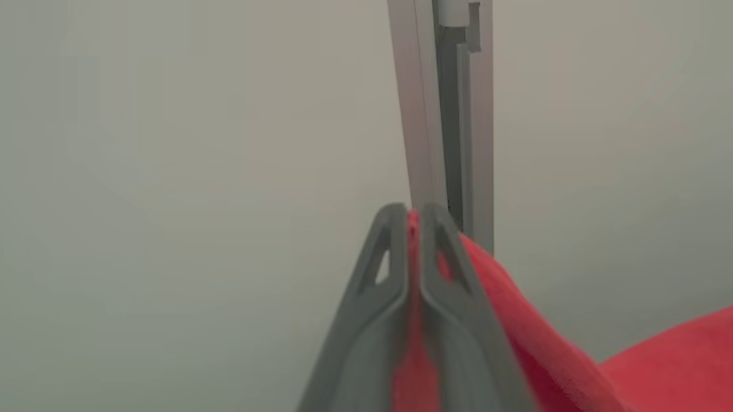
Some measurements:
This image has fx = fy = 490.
Operator: closer one? point <117, 84> / point <280, 333>
Robot: Point <117, 84>
